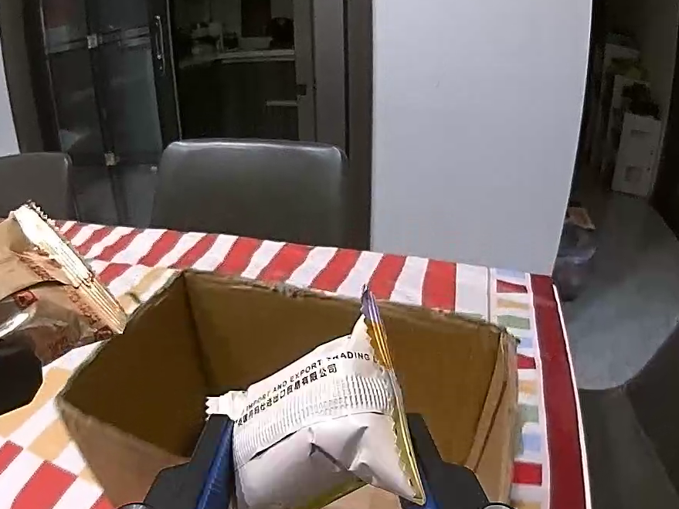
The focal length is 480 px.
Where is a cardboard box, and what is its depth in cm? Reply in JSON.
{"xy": [206, 336], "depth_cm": 36.3}
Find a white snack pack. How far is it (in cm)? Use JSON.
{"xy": [317, 429], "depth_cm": 10.0}
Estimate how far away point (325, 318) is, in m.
0.31
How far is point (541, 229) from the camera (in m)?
1.31
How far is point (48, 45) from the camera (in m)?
1.58
